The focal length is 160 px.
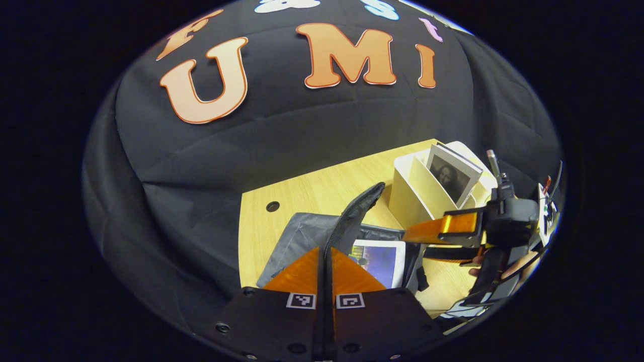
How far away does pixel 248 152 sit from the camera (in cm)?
51.2

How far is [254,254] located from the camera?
1.365 ft

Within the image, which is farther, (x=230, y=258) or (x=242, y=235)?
(x=230, y=258)

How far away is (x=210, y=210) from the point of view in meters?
0.580

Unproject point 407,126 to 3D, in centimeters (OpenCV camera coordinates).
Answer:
(44.0, -33.9, 68.5)

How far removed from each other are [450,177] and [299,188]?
526 mm

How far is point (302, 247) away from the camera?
0.380 m

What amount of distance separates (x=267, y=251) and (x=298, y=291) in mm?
412

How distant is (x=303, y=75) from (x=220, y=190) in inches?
22.32

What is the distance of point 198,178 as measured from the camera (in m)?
0.485

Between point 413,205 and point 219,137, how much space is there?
605 mm

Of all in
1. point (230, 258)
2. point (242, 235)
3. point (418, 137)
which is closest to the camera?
point (242, 235)

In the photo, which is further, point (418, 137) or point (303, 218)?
point (418, 137)

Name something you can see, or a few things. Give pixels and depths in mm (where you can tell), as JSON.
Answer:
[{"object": "desk", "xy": [312, 193], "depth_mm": 600}, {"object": "bookshelf", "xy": [420, 193]}, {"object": "schoolbag", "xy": [302, 236], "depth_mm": 406}]

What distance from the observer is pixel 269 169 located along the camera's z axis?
597 millimetres

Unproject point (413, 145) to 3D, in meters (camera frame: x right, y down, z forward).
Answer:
(0.538, -0.262, 0.794)

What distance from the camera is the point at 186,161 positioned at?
0.418 meters

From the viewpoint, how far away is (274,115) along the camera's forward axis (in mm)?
450
